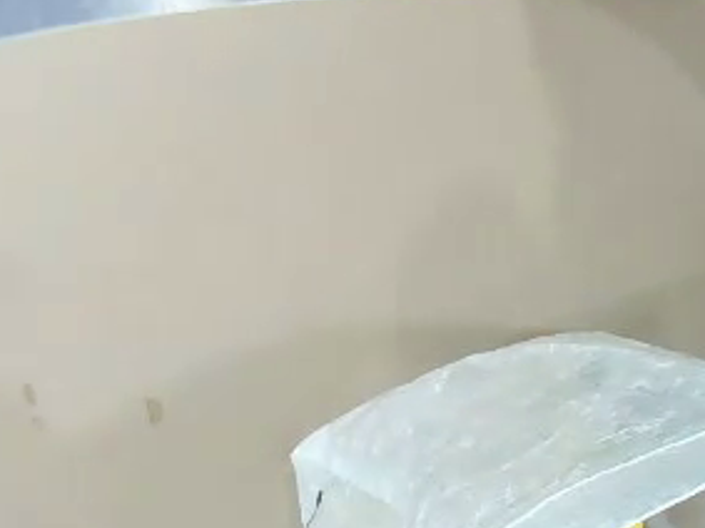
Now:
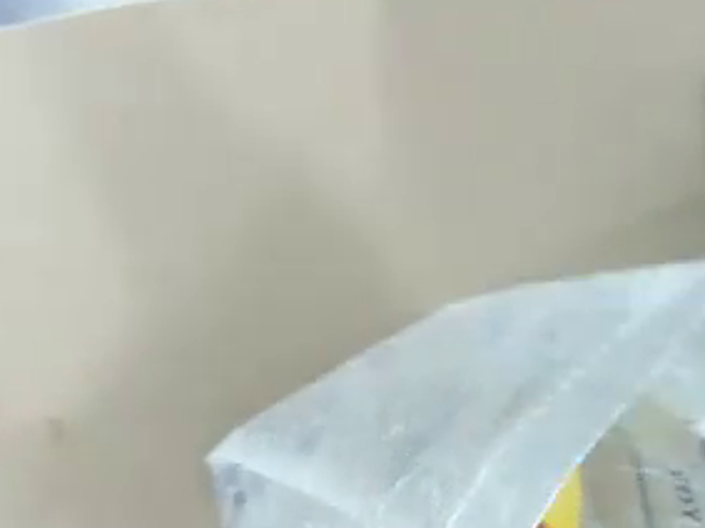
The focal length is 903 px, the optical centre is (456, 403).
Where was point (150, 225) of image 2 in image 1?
[245, 227]
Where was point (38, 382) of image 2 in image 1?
[127, 373]
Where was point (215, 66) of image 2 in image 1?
[313, 76]
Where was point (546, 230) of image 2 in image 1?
[626, 252]
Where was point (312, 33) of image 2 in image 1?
[407, 50]
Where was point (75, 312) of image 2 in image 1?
[168, 307]
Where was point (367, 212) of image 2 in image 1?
[455, 227]
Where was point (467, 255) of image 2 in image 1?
[549, 273]
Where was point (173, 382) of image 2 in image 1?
[259, 381]
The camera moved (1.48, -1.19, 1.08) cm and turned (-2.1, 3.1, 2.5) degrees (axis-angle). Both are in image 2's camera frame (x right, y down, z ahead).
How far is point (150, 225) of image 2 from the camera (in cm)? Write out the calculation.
Same point in image 1: (245, 227)
Lens distortion: too large to triangulate
Estimated depth ≈ 39.7 cm
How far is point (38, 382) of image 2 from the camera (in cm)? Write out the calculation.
Same point in image 1: (127, 373)
Lens distortion: too large to triangulate
Estimated depth ≈ 37.8 cm
